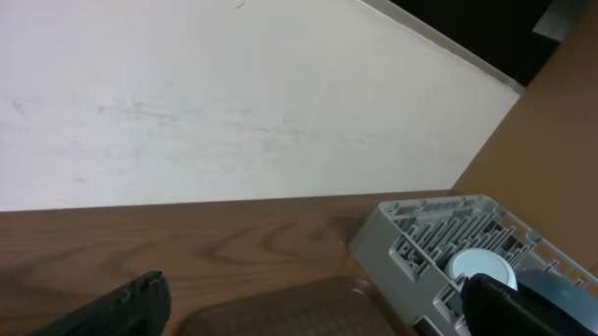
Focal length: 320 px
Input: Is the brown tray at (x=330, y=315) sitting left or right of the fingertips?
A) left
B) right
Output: B) right
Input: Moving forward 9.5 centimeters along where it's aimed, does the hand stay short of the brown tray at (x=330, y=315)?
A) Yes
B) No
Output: A) Yes
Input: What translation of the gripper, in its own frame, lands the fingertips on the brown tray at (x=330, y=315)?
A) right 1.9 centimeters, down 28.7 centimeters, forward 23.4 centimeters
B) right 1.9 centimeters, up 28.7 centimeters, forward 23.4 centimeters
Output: A) right 1.9 centimeters, down 28.7 centimeters, forward 23.4 centimeters
